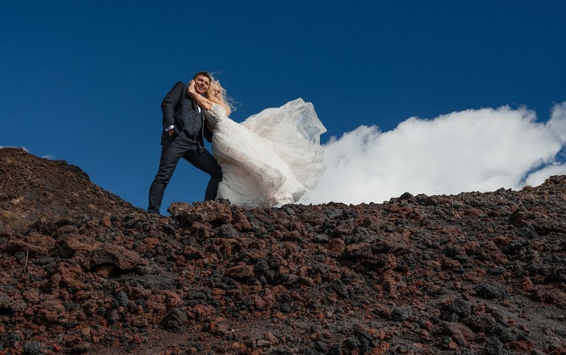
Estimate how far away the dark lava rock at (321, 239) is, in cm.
486.3
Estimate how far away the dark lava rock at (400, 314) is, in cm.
363.3
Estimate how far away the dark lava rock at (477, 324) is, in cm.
355.1
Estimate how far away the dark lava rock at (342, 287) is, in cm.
394.9
